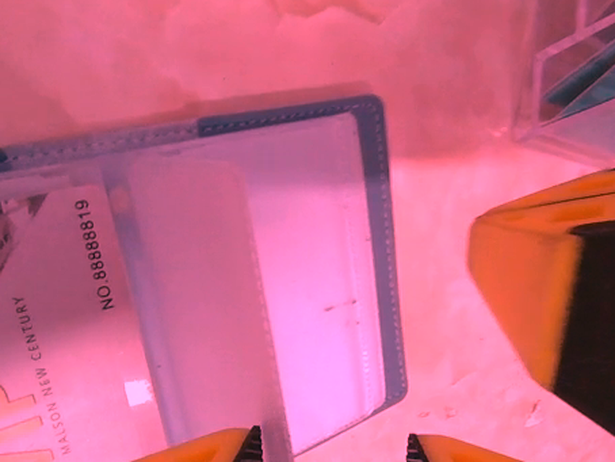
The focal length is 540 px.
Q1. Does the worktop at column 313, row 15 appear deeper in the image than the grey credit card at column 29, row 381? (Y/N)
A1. Y.

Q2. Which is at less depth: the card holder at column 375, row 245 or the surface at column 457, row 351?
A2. The card holder at column 375, row 245.

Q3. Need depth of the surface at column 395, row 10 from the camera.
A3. 16.8 centimeters.

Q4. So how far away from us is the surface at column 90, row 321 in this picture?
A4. 12.1 centimeters.

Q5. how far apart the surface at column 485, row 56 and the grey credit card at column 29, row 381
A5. 17.5 centimeters.

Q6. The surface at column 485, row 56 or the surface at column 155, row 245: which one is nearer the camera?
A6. The surface at column 155, row 245.

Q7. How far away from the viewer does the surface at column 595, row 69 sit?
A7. 18.8 centimeters.

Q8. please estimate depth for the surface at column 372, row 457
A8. 18.9 centimeters.

